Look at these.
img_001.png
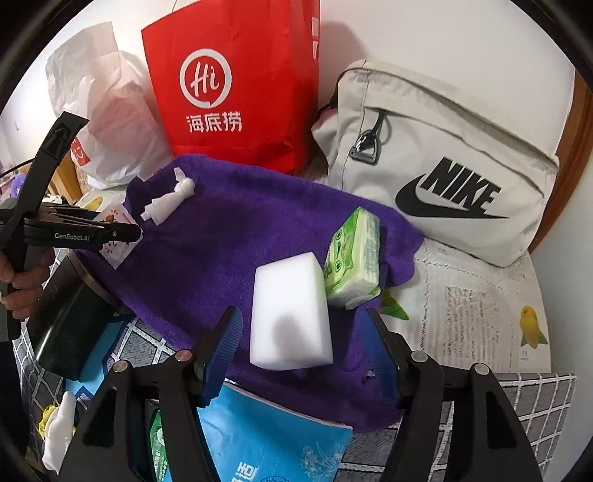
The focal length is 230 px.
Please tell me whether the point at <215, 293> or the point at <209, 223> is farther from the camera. The point at <209, 223>.
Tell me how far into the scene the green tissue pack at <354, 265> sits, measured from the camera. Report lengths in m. 0.159m.
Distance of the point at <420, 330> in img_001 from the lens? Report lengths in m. 0.181m.
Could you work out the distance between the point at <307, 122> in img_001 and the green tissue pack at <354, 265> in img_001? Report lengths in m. 0.218m.
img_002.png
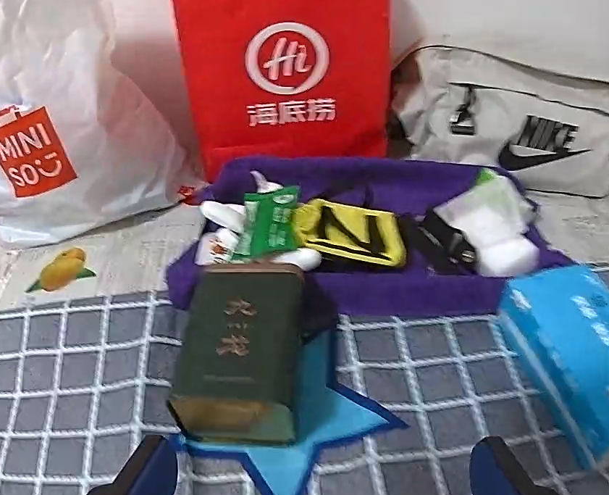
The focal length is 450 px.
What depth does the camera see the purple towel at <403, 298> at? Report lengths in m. 0.358m.
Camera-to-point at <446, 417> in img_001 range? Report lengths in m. 0.119m.
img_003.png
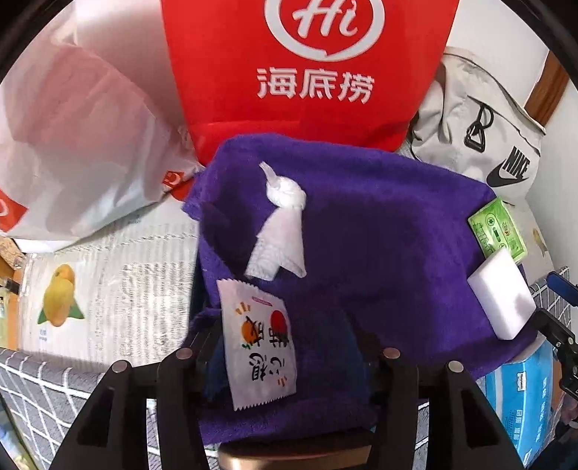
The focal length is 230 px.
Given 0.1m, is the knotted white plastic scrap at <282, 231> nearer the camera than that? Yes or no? No.
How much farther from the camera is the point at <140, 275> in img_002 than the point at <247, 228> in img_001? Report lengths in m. 0.182m.
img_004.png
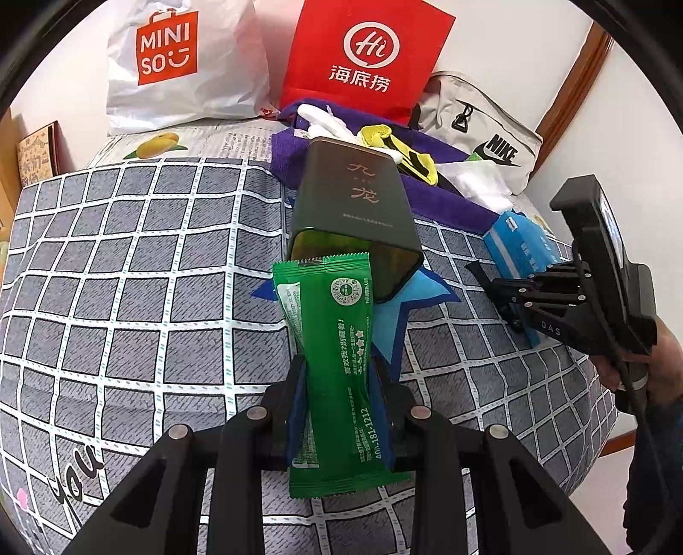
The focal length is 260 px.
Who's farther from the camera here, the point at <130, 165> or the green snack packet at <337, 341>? The point at <130, 165>.
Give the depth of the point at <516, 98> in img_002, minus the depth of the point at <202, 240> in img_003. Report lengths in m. 0.359m.
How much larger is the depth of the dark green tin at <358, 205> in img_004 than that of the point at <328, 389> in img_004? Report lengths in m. 0.037m.
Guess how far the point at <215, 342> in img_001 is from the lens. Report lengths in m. 0.081m.
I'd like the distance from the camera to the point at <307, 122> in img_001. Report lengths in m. 0.272m.
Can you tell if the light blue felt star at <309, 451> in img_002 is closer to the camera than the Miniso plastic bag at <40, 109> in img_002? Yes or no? Yes.
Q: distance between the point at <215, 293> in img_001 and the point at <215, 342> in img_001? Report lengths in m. 0.125m.
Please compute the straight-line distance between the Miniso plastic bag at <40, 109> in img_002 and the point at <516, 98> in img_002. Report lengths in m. 0.521m.
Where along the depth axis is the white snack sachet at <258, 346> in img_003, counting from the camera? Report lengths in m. 0.099m.
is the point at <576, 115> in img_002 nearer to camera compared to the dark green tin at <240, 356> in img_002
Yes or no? No.
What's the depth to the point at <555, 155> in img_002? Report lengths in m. 0.496m.
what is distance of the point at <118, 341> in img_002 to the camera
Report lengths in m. 0.349m.
